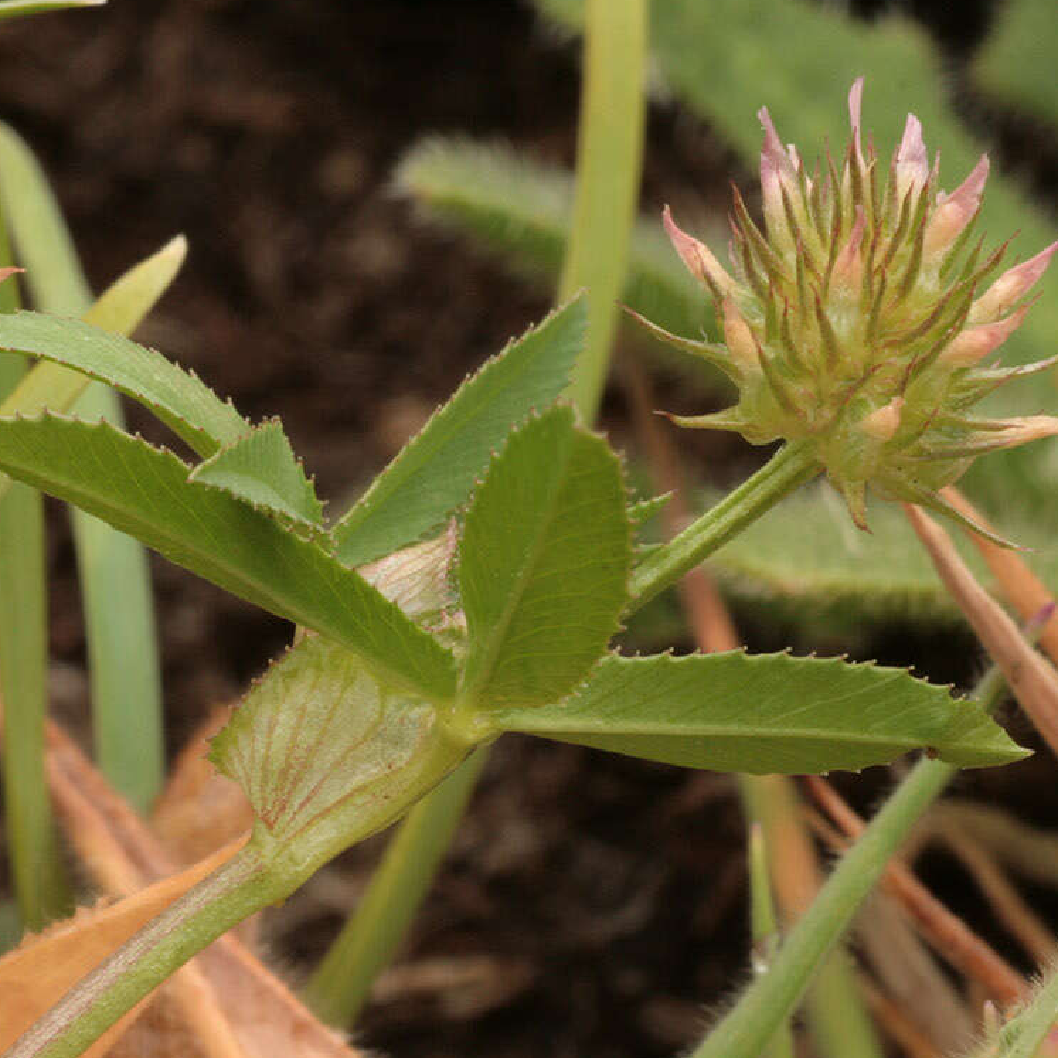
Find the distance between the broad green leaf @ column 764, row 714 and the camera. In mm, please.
about 64 millimetres
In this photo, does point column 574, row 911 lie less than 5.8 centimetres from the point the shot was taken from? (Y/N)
N
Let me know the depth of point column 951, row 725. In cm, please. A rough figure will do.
about 6 centimetres
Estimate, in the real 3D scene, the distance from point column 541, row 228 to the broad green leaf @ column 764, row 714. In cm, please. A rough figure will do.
about 5 centimetres
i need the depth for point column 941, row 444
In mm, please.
about 64 millimetres
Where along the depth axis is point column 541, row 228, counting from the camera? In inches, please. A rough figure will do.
about 4 inches
